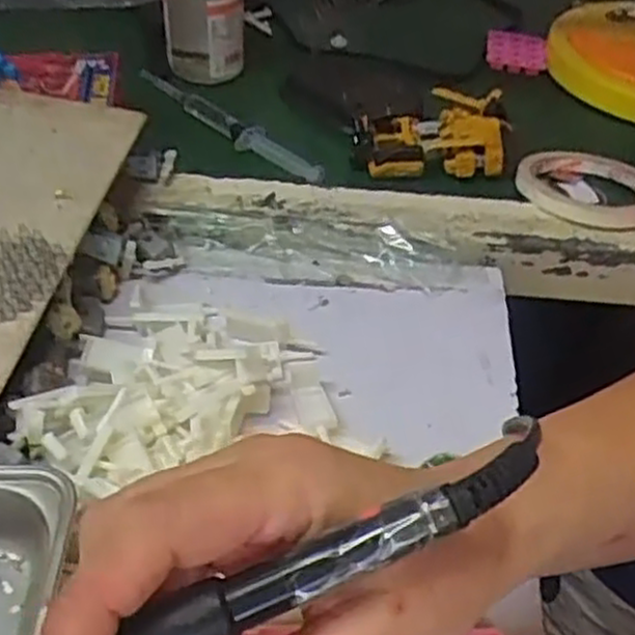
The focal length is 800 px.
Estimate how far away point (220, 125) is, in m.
0.592
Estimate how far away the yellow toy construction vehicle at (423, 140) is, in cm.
58.0
